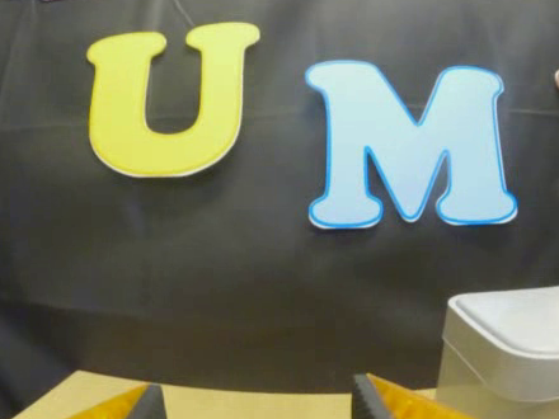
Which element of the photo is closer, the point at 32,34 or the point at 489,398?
the point at 489,398

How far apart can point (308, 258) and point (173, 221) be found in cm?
25.6

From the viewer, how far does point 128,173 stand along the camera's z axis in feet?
2.351

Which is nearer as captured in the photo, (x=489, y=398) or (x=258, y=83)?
(x=489, y=398)

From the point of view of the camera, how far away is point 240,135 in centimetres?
72.2

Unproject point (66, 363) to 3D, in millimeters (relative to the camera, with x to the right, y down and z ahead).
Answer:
(-468, 394, 757)

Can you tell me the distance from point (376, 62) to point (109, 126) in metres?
0.527

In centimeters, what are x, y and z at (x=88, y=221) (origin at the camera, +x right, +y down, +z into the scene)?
(-37.0, 2.7, 72.6)

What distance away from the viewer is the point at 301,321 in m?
0.725

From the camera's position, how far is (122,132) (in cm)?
71.6

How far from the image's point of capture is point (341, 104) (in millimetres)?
709

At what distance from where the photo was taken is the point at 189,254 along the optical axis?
723 mm

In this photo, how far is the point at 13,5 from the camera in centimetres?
72.0

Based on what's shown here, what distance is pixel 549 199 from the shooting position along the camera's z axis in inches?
24.55

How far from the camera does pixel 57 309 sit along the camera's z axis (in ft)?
2.418

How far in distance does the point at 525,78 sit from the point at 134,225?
825 millimetres

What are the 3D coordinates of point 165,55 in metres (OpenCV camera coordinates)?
(-0.221, -0.347, 0.728)

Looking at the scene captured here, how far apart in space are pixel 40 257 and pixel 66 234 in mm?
89

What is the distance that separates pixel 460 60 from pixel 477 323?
0.580 meters

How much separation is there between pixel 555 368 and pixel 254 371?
0.593 m

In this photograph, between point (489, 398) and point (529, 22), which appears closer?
point (489, 398)
